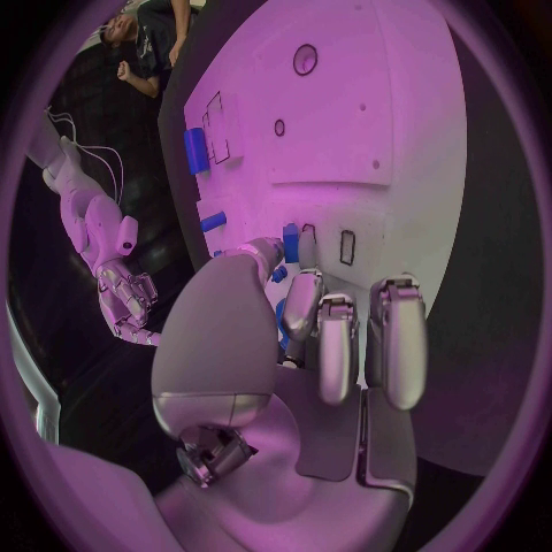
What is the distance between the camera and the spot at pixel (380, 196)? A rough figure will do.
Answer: 4 in.
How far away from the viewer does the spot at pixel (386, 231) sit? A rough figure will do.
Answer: 4 in.
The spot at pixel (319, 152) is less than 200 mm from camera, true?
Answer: Yes.
